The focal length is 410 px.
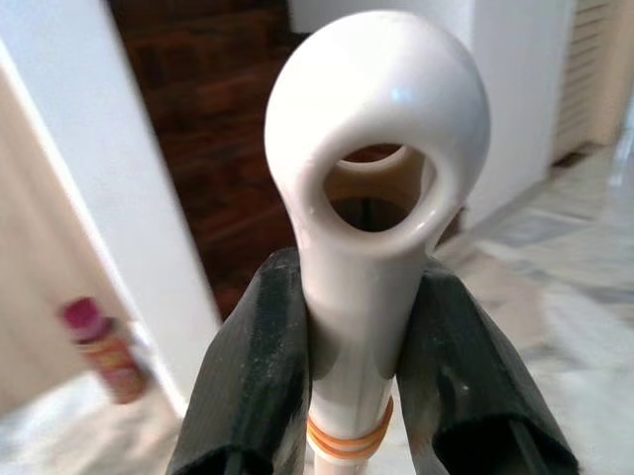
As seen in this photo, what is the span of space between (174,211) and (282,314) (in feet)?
2.495

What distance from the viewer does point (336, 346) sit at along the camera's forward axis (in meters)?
0.074

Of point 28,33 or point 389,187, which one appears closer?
point 389,187

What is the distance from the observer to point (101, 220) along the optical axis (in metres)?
0.704

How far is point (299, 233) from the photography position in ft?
0.205

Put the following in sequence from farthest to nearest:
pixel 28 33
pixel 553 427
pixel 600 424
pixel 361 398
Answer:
pixel 600 424, pixel 28 33, pixel 361 398, pixel 553 427

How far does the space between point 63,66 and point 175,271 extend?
403 mm

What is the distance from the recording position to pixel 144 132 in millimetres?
684

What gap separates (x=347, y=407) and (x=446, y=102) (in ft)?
0.222

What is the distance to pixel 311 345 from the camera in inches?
3.02

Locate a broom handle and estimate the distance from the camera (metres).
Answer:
(371,178), 0.067 metres

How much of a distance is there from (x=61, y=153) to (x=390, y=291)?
713 mm

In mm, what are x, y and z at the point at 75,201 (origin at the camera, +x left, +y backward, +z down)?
(433, -712, -61)

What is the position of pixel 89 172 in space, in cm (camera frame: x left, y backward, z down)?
(37.9, -66.0, -10.4)

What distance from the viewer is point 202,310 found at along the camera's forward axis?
2.931ft

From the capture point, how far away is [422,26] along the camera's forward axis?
68 mm

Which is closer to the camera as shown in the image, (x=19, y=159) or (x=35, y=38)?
(x=35, y=38)

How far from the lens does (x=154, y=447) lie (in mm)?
977
